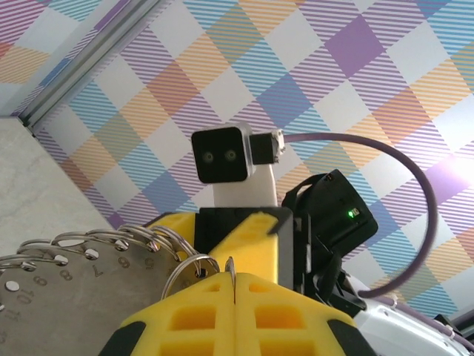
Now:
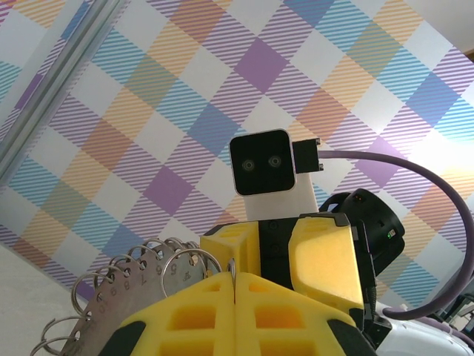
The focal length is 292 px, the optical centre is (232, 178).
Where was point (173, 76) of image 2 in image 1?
[258, 35]
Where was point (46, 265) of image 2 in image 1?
[87, 189]
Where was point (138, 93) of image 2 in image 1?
[217, 43]
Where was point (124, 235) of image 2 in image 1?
[166, 182]
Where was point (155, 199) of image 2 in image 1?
hidden
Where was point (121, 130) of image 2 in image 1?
[191, 78]
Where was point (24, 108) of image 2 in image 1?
[101, 30]
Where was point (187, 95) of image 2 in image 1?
[267, 58]
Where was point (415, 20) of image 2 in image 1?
out of view
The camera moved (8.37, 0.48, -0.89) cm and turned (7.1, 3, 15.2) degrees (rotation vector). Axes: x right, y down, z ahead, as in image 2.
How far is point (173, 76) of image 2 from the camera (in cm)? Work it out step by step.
Same point in image 1: (258, 35)
Lens distortion: small
Without the rotation = (258, 35) rotated by (-7.1, -3, -15.2) degrees = (210, 77)
Shift in x = 210 - 173 = 37 px
Pixels from centre = 210 - 232 = -22 px
Depth = (focal length * move right - pixels from centre * move ahead) / shift = (292 * 8.37 - (-22) * (-0.89)) / 37 = (2444.04 - 19.58) / 37 = 2424.46 / 37 = 65.5 cm
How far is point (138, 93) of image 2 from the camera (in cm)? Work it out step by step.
Same point in image 1: (217, 43)
Lens distortion: small
Without the rotation = (217, 43) rotated by (-7.1, -3, -15.2) degrees = (174, 94)
Shift in x = 174 - 138 = 36 px
Pixels from centre = 174 - 232 = -58 px
Depth = (focal length * move right - pixels from centre * move ahead) / shift = (292 * 8.37 - (-58) * (-0.89)) / 36 = (2444.04 - 51.62) / 36 = 2392.42 / 36 = 66.5 cm
